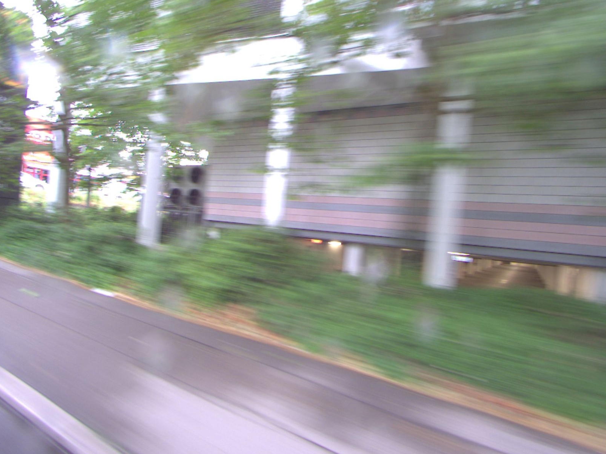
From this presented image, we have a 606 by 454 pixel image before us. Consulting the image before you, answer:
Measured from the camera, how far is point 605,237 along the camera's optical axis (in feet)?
31.9

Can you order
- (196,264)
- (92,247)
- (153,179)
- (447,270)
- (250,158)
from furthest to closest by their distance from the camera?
(250,158) > (153,179) > (447,270) > (92,247) > (196,264)

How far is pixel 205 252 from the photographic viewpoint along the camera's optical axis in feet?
20.5

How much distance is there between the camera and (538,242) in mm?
10504

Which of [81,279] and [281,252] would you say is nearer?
[281,252]

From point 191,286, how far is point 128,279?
1.37m

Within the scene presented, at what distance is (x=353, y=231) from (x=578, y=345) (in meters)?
9.85

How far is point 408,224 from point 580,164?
2.29 meters

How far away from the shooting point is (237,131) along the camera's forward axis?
5.37m

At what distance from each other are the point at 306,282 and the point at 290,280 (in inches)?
15.4

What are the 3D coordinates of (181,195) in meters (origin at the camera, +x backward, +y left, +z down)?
(-20.13, 6.50, -1.64)

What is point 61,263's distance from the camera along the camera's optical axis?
7325mm

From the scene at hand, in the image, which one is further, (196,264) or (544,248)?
(544,248)

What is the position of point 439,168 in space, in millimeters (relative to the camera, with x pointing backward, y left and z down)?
(-3732, -1360, -557)

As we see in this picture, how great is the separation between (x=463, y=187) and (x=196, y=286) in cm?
905

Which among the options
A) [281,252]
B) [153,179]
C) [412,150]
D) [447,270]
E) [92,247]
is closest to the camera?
[412,150]

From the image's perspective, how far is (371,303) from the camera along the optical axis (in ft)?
14.2

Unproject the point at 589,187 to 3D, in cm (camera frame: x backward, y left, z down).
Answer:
(-996, -762, -100)

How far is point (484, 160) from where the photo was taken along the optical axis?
400 centimetres

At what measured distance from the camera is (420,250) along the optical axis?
5.27m

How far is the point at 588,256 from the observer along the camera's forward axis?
32.7 feet

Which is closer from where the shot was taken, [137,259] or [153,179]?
[137,259]

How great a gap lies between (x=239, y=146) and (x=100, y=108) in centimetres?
839
